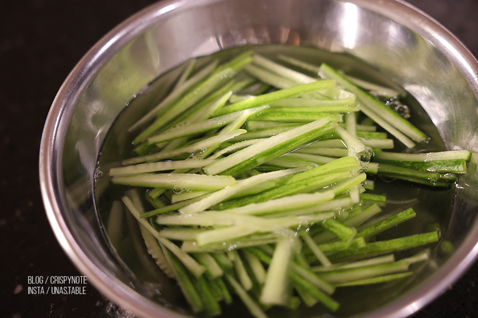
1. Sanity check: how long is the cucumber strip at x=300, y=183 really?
Approx. 6.0 cm
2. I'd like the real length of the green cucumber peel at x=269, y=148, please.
Approx. 5.9 cm
